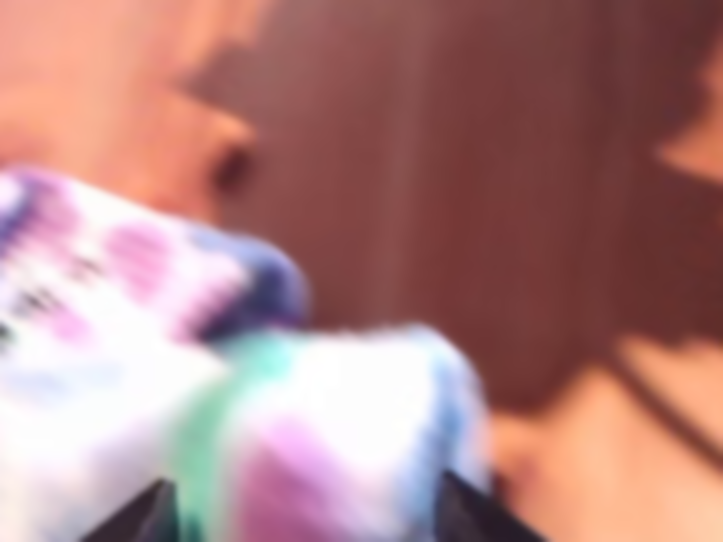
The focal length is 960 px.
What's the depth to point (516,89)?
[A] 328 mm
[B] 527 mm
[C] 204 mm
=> C
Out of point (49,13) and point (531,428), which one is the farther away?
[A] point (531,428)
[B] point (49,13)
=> B
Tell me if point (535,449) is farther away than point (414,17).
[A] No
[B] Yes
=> A
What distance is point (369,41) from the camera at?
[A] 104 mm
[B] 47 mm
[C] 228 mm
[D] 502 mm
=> C
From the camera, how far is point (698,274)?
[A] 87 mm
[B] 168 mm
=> B
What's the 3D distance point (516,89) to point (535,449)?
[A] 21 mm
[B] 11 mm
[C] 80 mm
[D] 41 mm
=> C
